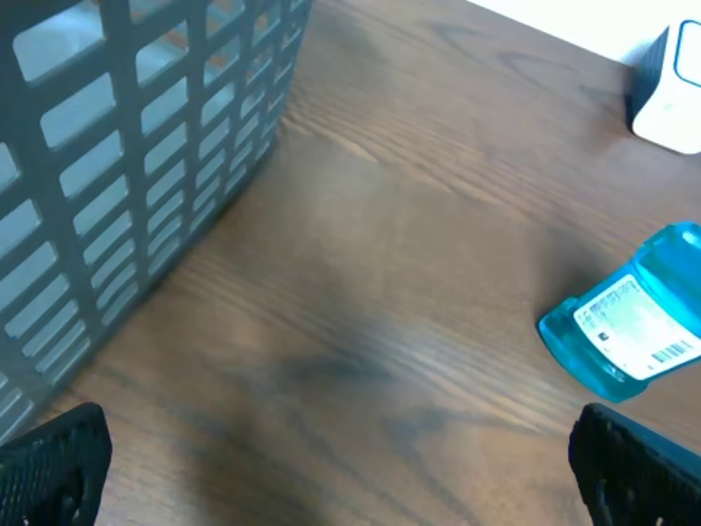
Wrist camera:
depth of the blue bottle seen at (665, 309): 27 cm.
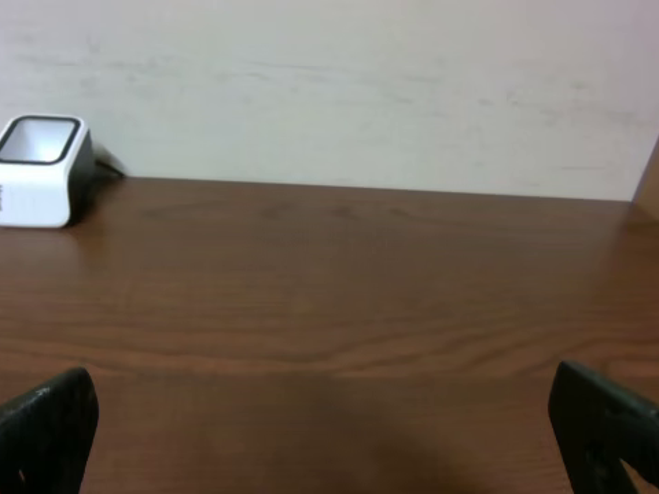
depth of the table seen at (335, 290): 41 cm.
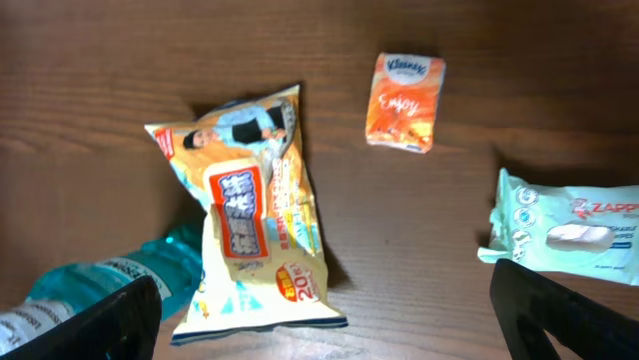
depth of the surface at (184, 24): 31 cm.
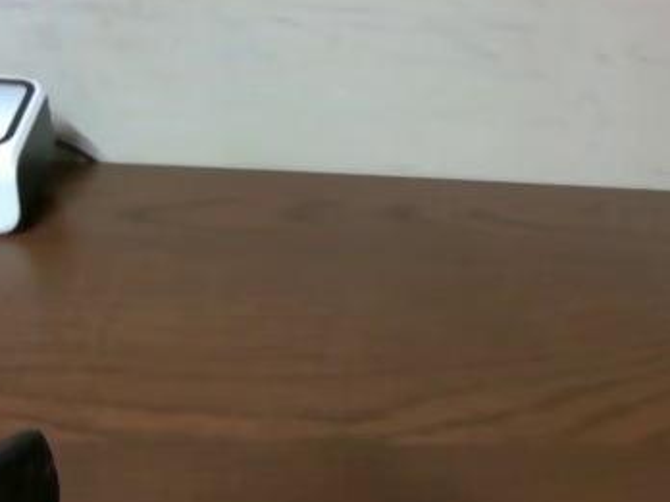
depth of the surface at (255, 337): 39 cm.
